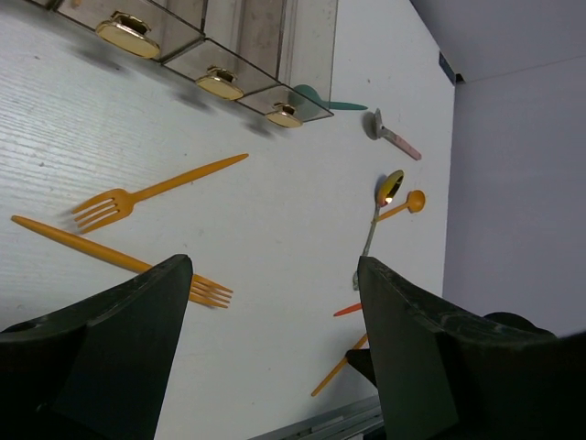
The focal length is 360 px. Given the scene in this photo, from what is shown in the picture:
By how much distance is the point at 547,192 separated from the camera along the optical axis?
760mm

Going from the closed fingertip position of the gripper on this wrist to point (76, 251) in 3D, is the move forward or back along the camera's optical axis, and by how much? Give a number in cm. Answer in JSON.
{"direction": "forward", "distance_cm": 10.2}

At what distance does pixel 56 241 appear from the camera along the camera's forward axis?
0.241 metres

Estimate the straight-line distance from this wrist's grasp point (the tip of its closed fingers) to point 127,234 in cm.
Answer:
17.5

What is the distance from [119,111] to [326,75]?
0.693ft

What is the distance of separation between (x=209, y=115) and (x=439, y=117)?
2.002 feet

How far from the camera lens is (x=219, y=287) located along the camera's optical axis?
0.342 m

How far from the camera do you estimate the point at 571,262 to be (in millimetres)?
713

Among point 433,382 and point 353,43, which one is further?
point 353,43

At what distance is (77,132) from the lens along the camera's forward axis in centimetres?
25.1

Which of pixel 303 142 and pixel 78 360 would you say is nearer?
pixel 78 360

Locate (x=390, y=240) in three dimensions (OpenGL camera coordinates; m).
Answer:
(0.175, -0.029, -0.604)

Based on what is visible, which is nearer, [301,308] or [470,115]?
[301,308]

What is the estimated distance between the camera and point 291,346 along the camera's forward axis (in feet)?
1.384

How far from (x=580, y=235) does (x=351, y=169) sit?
0.546m

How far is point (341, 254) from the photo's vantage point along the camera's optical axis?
1.630ft

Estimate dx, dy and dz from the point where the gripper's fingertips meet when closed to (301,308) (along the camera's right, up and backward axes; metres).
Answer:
(0.024, -0.086, -0.285)

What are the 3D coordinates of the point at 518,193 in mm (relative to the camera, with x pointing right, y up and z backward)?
(519, 66, -794)

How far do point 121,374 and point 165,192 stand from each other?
22.9 cm

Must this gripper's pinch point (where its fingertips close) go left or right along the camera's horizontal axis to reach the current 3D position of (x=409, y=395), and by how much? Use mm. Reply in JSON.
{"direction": "right", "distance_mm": 35}

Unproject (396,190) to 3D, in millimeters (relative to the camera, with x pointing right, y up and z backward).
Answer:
(176, 53, -575)

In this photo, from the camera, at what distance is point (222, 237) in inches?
13.58

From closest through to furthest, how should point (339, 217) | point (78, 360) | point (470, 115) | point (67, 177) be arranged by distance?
point (78, 360), point (67, 177), point (339, 217), point (470, 115)

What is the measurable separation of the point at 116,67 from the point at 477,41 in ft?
2.562

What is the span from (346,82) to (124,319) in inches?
18.98

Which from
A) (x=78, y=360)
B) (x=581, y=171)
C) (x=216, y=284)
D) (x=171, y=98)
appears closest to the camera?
(x=78, y=360)

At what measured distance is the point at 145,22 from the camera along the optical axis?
239 millimetres
